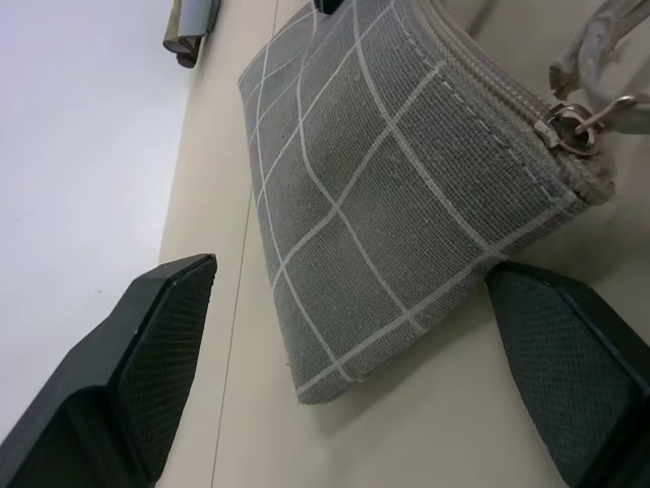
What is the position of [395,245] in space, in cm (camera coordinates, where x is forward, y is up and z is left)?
(9.9, 0.0, -1.7)

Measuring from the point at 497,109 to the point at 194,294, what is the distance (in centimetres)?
7.1

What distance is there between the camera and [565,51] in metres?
0.09

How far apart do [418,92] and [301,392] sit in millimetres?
98

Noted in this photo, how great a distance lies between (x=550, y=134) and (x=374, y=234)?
47 millimetres

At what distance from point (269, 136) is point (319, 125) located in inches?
1.86

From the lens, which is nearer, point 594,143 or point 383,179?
point 594,143

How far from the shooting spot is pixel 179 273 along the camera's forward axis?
78 millimetres

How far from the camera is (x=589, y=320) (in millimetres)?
65

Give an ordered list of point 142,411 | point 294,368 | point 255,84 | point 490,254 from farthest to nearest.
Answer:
point 255,84 > point 294,368 > point 490,254 > point 142,411

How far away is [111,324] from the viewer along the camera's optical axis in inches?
2.55

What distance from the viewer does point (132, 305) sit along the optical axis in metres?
0.07

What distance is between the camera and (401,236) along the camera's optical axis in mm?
97

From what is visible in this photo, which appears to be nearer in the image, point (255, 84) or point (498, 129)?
point (498, 129)

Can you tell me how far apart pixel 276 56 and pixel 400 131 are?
133 mm

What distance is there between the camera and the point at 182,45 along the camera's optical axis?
0.58m

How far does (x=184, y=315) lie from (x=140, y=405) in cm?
2.0

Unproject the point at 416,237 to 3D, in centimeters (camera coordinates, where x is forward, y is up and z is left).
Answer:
(9.4, 0.2, -2.2)

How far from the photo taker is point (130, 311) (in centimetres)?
6.7

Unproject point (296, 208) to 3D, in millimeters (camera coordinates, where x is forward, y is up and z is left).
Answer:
(134, 12, 10)

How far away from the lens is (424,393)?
106mm

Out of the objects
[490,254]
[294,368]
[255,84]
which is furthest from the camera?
[255,84]
